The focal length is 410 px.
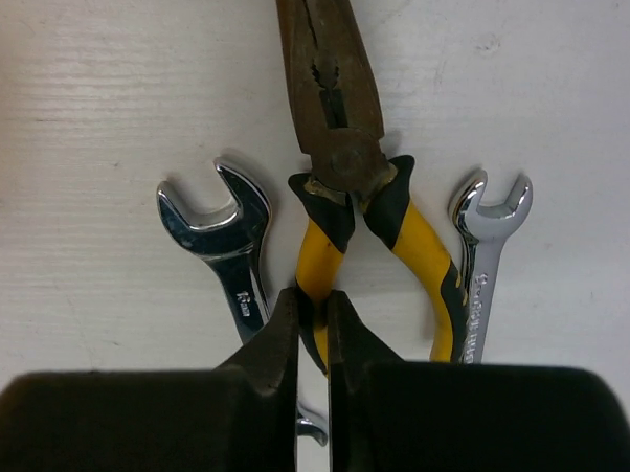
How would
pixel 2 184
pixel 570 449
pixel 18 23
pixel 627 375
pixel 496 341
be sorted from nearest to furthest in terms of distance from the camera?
pixel 570 449 < pixel 18 23 < pixel 2 184 < pixel 496 341 < pixel 627 375

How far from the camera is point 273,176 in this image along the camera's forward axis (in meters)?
0.12

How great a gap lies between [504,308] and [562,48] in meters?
0.10

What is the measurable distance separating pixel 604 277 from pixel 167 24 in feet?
0.56

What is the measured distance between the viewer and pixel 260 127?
0.365 ft

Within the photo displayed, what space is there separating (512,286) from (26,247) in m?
0.17

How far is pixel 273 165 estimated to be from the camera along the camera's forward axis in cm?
11.8

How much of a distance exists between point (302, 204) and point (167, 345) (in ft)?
0.29

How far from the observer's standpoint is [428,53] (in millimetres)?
102

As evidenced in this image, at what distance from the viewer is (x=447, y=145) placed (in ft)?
0.39

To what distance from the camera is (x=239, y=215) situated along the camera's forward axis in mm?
124

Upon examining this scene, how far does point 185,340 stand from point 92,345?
0.04 m

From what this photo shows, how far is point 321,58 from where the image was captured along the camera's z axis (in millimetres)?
92

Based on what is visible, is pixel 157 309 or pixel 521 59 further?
pixel 157 309

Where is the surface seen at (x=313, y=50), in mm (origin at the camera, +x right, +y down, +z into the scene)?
(0, -41, 91)

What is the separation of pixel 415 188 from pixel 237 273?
0.06 m

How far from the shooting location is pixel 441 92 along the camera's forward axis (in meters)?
0.11

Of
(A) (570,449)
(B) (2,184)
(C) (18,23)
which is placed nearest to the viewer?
(A) (570,449)

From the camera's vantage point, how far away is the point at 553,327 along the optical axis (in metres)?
0.17

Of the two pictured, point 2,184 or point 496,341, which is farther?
point 496,341

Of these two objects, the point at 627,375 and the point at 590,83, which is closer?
the point at 590,83

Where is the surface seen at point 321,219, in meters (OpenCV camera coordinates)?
(0.002, -0.005, 0.117)

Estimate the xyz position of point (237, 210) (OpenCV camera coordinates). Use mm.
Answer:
(-23, -8, 124)
